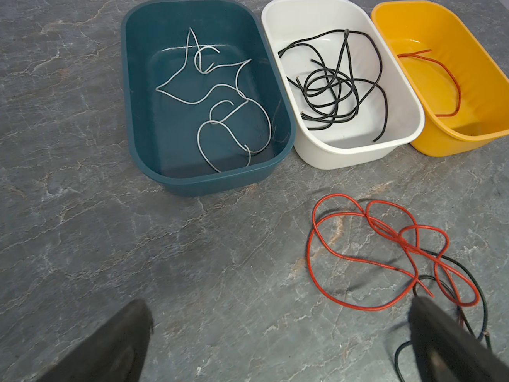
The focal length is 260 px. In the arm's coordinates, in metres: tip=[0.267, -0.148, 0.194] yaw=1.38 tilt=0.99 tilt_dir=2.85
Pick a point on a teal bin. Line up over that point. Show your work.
Teal bin: at (162, 120)
Spot straight below the gripper: (241, 324)
Offset right in the picture: about -0.109 m
Offset up in the picture: about 0.207 m
Picture right, in the arm's axes = (cos(yaw), sin(yaw)) = (cos(1.38), sin(1.38)) = (0.190, 0.982)
Picture up, in the arm's axes = (-sin(yaw), cos(yaw)) = (-0.982, 0.190)
Move = offset right * picture right + offset up * picture up = -0.109 * (0.190, 0.982) + 0.207 * (-0.982, 0.190) = (-0.224, -0.068) m
Target = tip + move = (0.267, -0.148) + (-0.224, -0.068) = (0.043, -0.216) m
Length of the move = sqrt((-0.224)^2 + (-0.068)^2) = 0.234 m
Already lined up (within 0.02 m)? 0.234 >= 0.02, so no
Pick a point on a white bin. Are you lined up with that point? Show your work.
White bin: at (317, 9)
Spot straight below the gripper: (241, 324)
Offset right in the picture: about 0.090 m
Offset up in the picture: about 0.389 m
Picture right, in the arm's axes = (cos(yaw), sin(yaw)) = (cos(1.38), sin(1.38)) = (0.190, 0.982)
Picture up, in the arm's axes = (-sin(yaw), cos(yaw)) = (-0.982, 0.190)
Move = offset right * picture right + offset up * picture up = 0.090 * (0.190, 0.982) + 0.389 * (-0.982, 0.190) = (-0.365, 0.162) m
Target = tip + move = (0.267, -0.148) + (-0.365, 0.162) = (-0.098, 0.014) m
Length of the move = sqrt((-0.365)^2 + 0.162^2) = 0.399 m
Lined up (within 0.02 m)? 0.399 >= 0.02, so no
